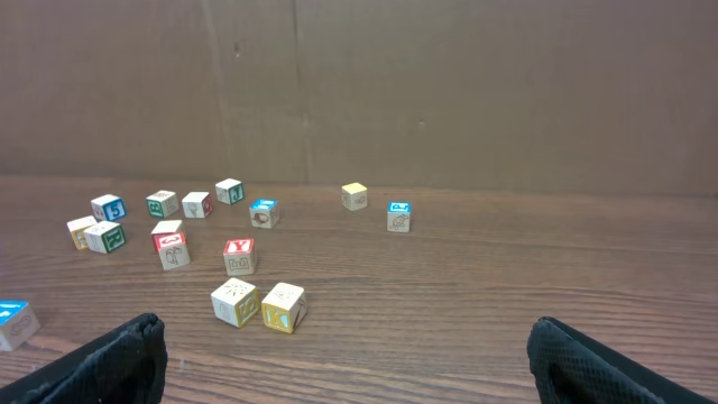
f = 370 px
One person says the blue-topped cube @ x=18, y=321 is left of the cream cube @ x=236, y=296 in the camera view; another says right. Which word did the correct person use: left or right? left
Counting objects from the left edge of the photo, would the blue-topped cube @ x=18, y=321 be counted before the cream cube @ x=236, y=296? yes
